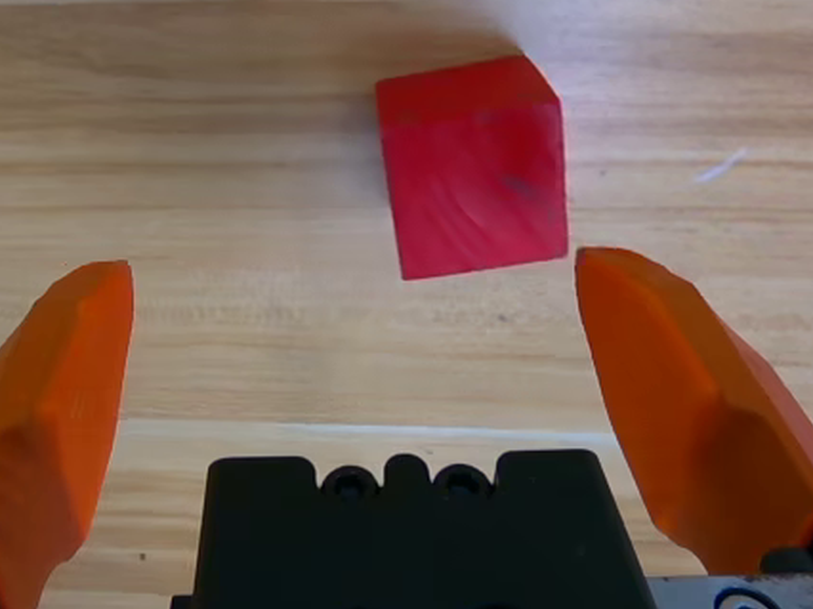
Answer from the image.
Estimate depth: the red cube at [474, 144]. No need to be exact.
0.17 m or so.
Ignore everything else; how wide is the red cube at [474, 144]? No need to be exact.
About 0.04 m, judging by the image.
